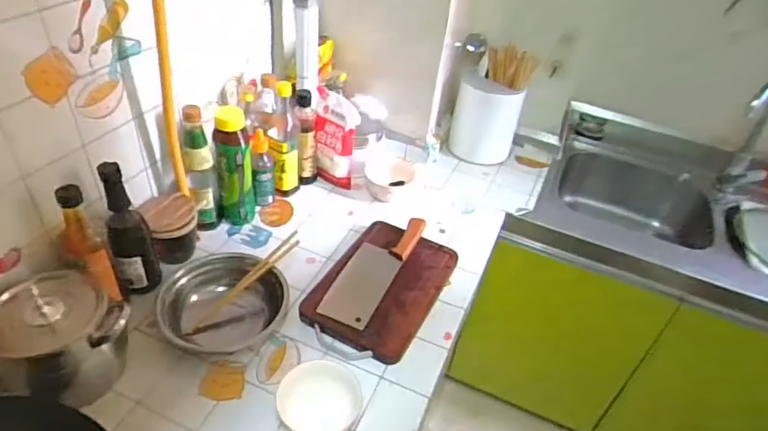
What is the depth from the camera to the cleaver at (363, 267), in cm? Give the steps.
Opposite edges: (414, 218), (348, 325)
Physical size parallel to the image plane ≈ 23.4 cm
Size in the image = √((414 - 348)² + (325 - 218)²) = 126 px
Focal length ≈ 510 px
Depth = focal length × physical size / size in the image = 510 × 23.4 / 126 = 94.7 cm
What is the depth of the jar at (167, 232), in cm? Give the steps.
Opposite edges: (170, 193), (170, 264)
Physical size parallel to the image plane ≈ 12.9 cm
Size in the image = 264 - 193 = 71 px
Depth = focal length × physical size / size in the image = 510 × 12.9 / 71 = 92.7 cm
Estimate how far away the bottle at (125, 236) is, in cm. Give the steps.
Opposite edges: (106, 161), (146, 293)
Physical size parallel to the image plane ≈ 21.8 cm
Size in the image = √((146 - 106)² + (293 - 161)²) = 138 px
Depth = focal length × physical size / size in the image = 510 × 21.8 / 138 = 80.6 cm
